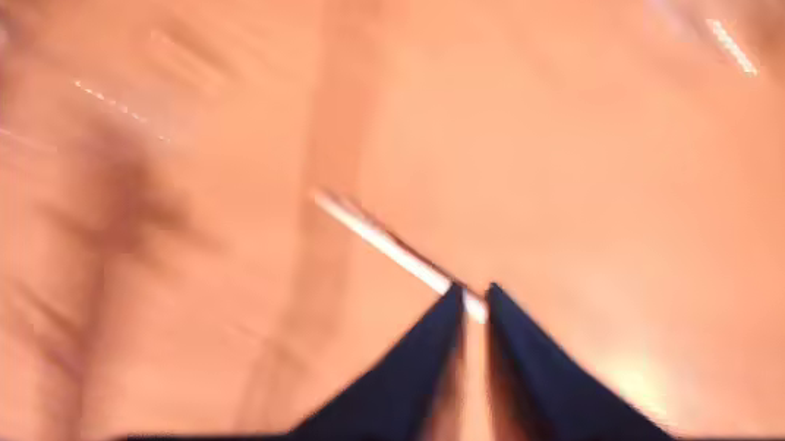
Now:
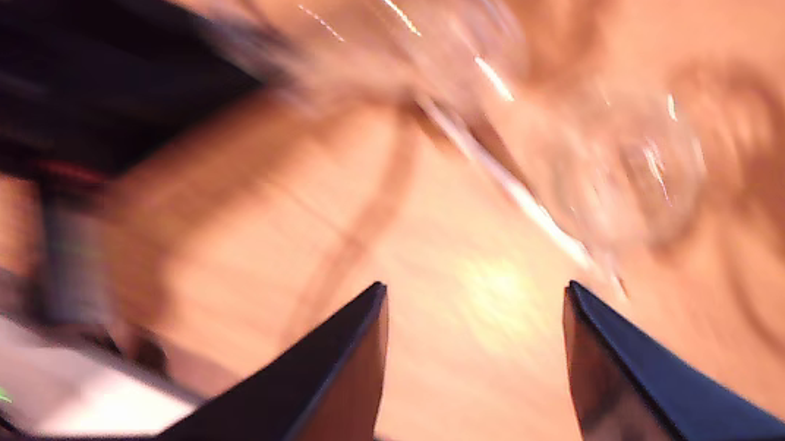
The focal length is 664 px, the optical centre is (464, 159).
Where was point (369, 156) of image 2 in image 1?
[313, 277]
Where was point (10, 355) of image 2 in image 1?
out of view
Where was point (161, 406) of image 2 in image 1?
out of view
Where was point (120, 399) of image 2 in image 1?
out of view
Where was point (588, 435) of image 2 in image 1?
on the gripper
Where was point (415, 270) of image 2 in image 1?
hidden
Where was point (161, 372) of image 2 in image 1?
out of view
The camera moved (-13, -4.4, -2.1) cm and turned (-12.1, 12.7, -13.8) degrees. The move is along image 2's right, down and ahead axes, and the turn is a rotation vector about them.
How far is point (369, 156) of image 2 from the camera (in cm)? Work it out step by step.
Match in image 1: (313, 277)
Lens distortion: small
Without the rotation = (313, 277) rotated by (12.1, -12.7, 13.8) degrees = (141, 79)
Disparity in x = 141 − 369 = -228 px
Pixels from centre = 141 − 464 = -323 px
Depth = (focal length × move right − pixels from centre × move ahead) / disparity = (664 × (-13) − (-323) × (-2.1)) / (-228) = (-8632 − 678.3) / (-228) = -9310.3 / (-228) = 40.8 cm
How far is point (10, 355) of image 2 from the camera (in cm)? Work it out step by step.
Match in image 1: out of view, so can't triangulate
Depth by eye ≈ 47.4 cm
